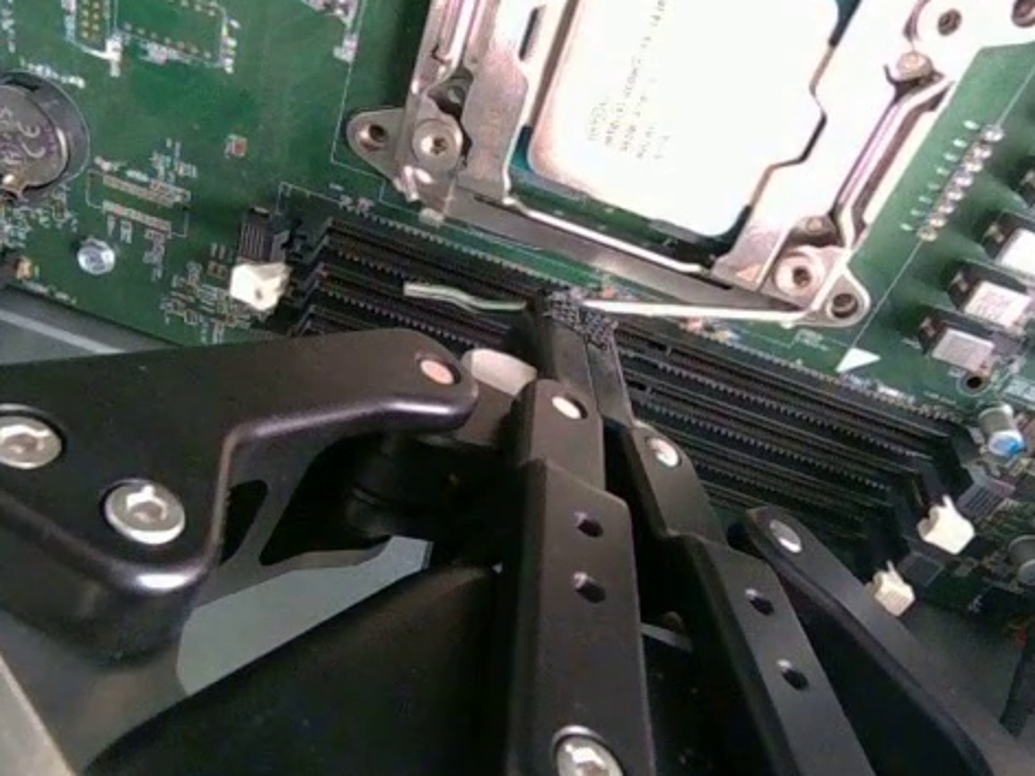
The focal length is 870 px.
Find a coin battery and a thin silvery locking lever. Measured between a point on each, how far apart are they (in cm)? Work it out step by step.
Coin battery: at (16, 128), depth: about 16.5 cm
Thin silvery locking lever: at (718, 312), depth: about 16.7 cm
Difference in the image plane: about 13.9 cm
Depth difference = 16.7 - 16.5 = 0.2 cm
Distance = sqrt(difference in the image plane^2 + depth difference^2) = sqrt(13.9^2 + 0.2^2) = 13.9 cm
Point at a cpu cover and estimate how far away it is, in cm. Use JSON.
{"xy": [457, 84], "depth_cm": 14.8}
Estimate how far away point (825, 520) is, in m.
0.192
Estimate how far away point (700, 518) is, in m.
0.113
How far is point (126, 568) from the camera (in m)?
0.066
